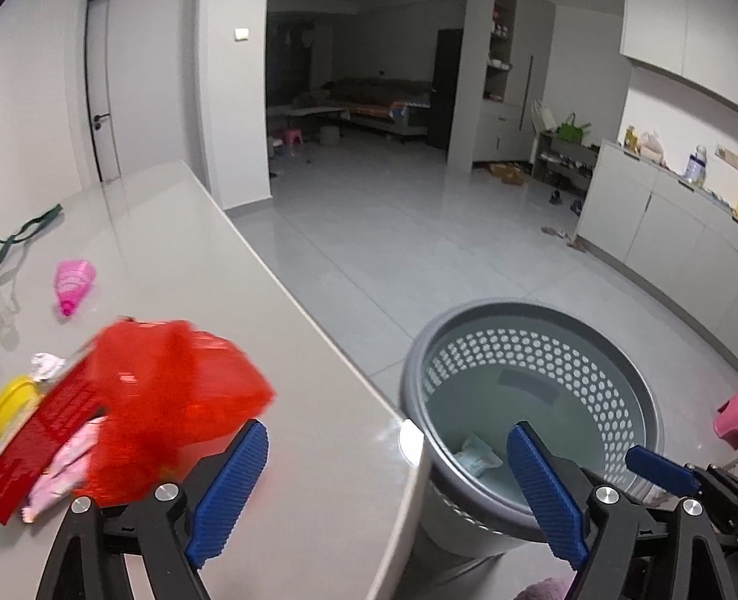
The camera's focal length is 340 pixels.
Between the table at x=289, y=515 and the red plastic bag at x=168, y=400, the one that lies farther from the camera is the table.
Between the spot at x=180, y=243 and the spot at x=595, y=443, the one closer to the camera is the spot at x=595, y=443.
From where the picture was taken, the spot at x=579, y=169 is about 3.02m away.
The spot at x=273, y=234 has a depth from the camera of 2.03m.
